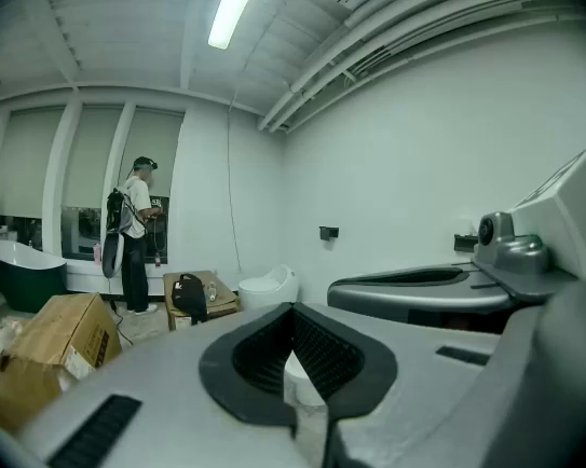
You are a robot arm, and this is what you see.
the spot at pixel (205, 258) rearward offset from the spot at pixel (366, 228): 2.3 ft
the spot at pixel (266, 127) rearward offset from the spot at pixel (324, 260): 1.7 ft
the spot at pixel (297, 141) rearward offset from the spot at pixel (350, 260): 2.4 ft
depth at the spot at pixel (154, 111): 4.8 ft
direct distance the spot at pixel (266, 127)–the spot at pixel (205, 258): 7.2 ft
